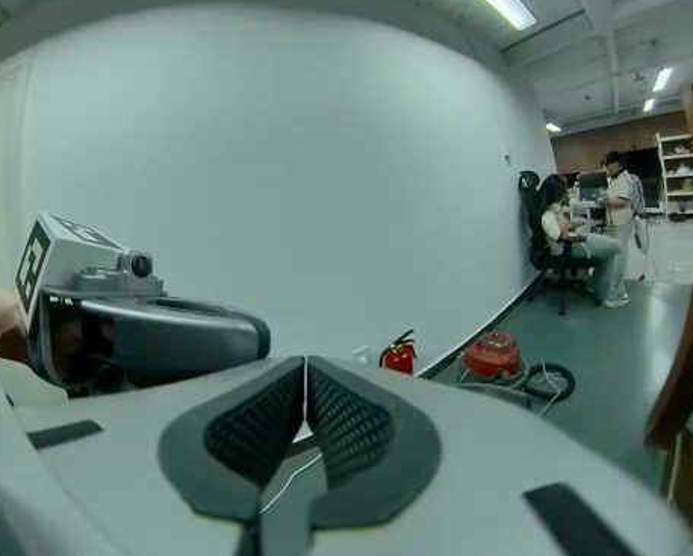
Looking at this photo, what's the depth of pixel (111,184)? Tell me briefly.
477 mm from the camera.
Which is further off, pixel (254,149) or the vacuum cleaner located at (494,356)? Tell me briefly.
The vacuum cleaner located at (494,356) is the farther one.
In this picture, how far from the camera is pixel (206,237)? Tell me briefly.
About 684 mm from the camera.
